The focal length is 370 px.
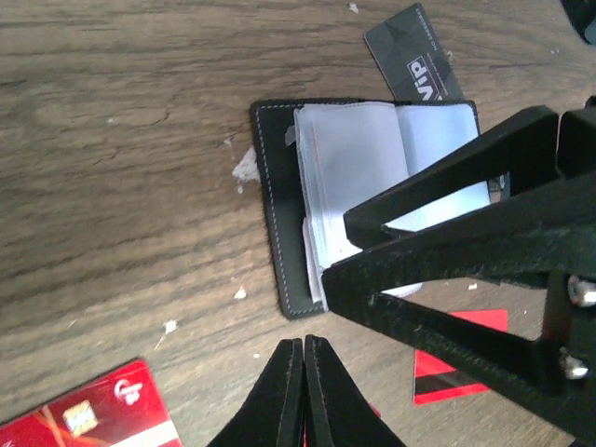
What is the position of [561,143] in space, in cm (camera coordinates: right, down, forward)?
(8.2, -2.6, 11.4)

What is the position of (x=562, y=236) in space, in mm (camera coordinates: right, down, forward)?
(50, 2, 69)

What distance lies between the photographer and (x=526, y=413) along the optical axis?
26.5cm

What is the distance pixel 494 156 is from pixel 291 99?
102 mm

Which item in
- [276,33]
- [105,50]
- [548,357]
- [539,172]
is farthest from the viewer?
[276,33]

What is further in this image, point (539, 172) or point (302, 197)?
point (302, 197)

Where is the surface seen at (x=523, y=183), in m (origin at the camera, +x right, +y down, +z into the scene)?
(0.075, -0.014, 0.122)

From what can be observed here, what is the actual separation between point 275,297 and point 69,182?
0.099m

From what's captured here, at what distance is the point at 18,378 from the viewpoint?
0.425 feet

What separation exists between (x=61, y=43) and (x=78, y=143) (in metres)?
0.038

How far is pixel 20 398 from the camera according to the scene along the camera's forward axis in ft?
0.426

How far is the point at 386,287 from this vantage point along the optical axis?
0.326 feet

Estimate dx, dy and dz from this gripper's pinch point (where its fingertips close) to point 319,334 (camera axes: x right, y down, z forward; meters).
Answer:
(0.009, 0.021, 0.092)

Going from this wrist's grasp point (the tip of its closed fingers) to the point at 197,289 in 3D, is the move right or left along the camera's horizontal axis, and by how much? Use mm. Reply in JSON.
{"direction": "left", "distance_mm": 46}

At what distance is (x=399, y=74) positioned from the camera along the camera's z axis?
0.214 m

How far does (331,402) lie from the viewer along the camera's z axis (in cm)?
6.1

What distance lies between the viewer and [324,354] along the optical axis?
0.264ft

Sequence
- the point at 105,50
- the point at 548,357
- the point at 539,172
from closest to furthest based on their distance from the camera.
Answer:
the point at 548,357 → the point at 539,172 → the point at 105,50

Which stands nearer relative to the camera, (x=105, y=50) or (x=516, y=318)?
(x=105, y=50)

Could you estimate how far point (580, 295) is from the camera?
7.8 cm

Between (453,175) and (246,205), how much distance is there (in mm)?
91

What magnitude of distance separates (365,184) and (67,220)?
0.130 meters

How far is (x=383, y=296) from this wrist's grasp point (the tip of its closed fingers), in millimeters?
30

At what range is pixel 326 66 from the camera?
191 mm

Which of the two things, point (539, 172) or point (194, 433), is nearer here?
point (539, 172)

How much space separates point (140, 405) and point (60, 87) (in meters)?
0.129

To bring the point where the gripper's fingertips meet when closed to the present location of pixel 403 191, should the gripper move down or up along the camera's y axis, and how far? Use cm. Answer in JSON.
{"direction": "up", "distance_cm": 4.7}
